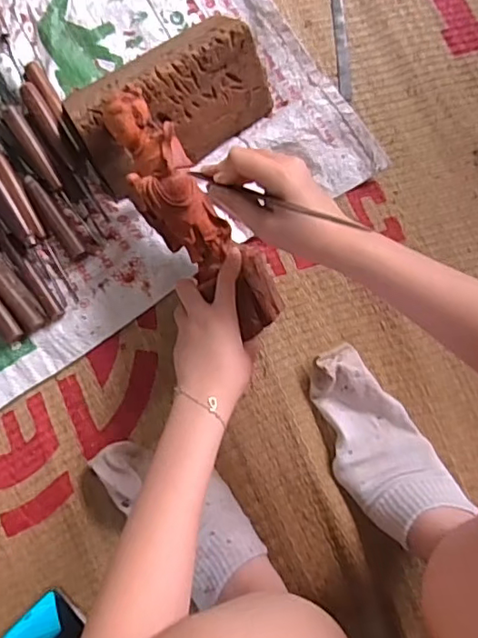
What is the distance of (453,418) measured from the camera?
0.622m

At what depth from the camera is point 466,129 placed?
63.2 centimetres

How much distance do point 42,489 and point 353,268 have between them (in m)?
0.396

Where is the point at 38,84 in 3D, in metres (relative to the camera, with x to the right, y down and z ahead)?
(-0.223, -0.261, 0.577)

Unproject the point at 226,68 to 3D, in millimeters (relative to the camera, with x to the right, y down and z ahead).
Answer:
(-13, -264, 555)

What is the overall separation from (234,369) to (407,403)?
0.232 metres

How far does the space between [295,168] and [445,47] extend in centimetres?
36.1

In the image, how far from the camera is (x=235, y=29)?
542 mm

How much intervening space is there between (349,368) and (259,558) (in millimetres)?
202

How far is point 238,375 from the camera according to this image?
0.482m

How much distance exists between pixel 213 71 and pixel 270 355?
308 millimetres

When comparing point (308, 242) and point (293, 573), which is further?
point (293, 573)

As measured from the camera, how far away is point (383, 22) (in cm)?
62.6

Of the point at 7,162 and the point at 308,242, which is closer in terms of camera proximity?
the point at 308,242

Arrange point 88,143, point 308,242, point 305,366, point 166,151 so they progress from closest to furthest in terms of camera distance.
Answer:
point 308,242 → point 166,151 → point 88,143 → point 305,366

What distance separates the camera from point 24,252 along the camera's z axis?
577 mm

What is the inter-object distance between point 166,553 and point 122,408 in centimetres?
23.2

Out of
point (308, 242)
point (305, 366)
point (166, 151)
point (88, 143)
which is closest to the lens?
point (308, 242)

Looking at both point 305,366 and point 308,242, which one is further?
point 305,366

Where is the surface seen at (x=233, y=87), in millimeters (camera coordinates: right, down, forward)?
(-6, -249, 569)

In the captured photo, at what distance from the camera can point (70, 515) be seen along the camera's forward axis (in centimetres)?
57.6

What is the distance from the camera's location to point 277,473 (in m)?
0.595

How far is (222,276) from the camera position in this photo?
50.3 centimetres
